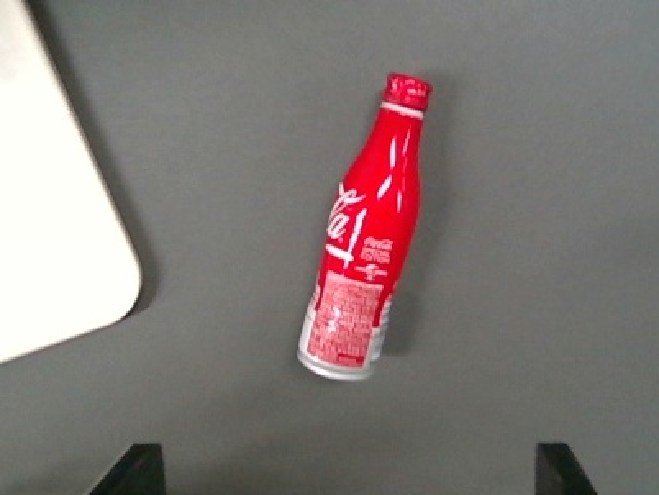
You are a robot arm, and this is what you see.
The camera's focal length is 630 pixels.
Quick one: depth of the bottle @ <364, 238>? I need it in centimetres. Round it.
That's 37 cm.
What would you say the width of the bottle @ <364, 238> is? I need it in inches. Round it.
2 in wide.
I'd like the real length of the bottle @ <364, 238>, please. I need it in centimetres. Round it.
It comes to about 19 cm.
